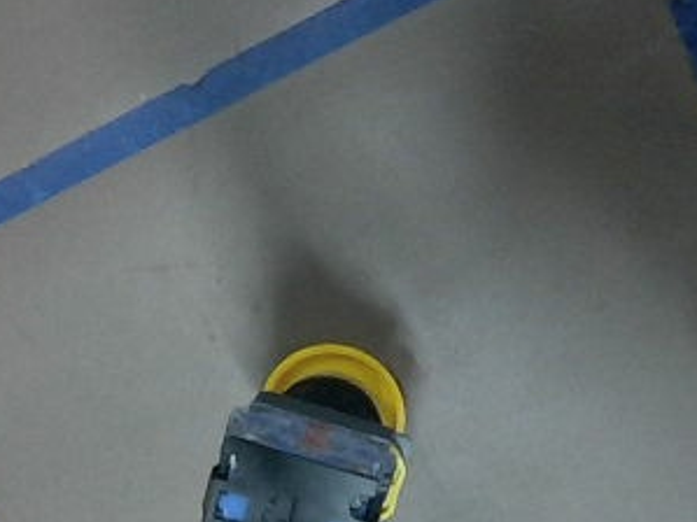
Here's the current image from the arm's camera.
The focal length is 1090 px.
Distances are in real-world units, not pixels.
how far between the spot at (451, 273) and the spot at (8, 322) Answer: My estimate is 0.121 meters.
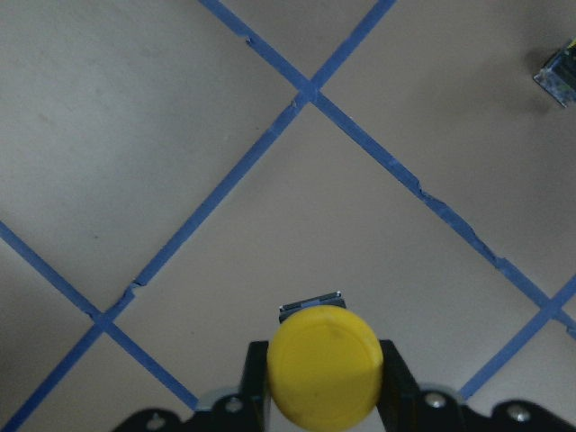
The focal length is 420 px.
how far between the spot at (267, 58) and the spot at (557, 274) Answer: My estimate is 0.267 meters.
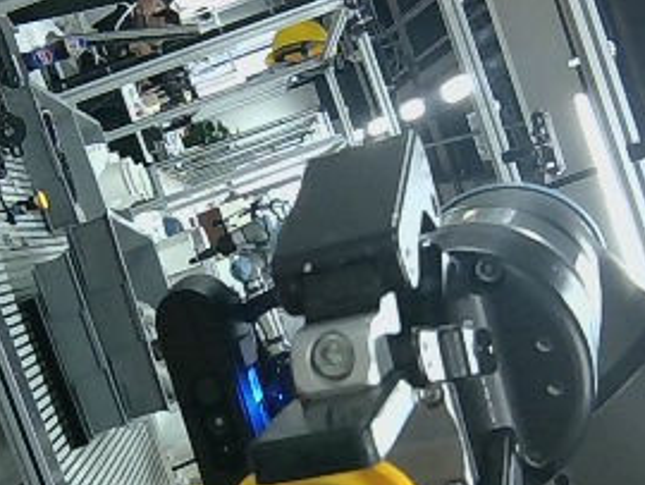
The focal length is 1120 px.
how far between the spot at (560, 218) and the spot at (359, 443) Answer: My estimate is 0.175 meters.
